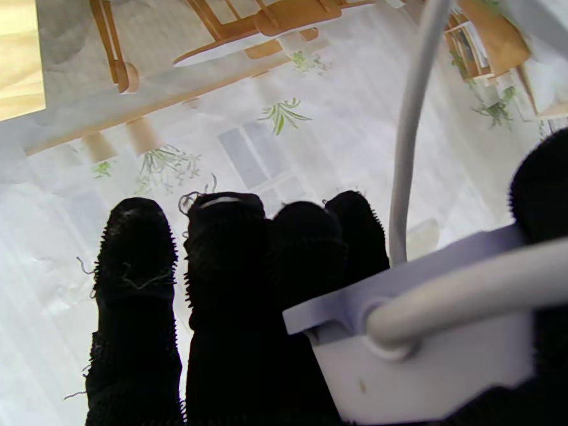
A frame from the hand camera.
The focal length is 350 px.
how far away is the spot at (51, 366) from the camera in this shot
43.7 cm
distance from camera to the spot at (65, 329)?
44.6 cm
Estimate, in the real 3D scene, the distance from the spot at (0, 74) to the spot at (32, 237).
28.7 cm
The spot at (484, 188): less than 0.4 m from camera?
no
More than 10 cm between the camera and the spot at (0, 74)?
yes
